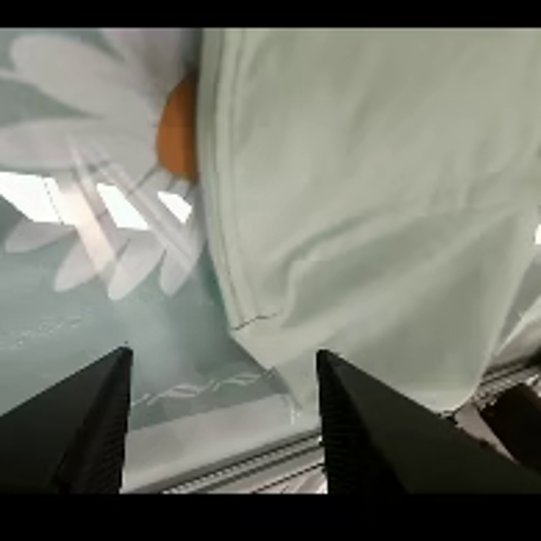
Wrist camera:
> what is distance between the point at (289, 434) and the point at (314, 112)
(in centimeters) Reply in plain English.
About 22.1 cm, straight-line.
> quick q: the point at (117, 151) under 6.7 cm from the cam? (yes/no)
no
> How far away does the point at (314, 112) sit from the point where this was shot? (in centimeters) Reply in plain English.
The depth is 21.0 cm.
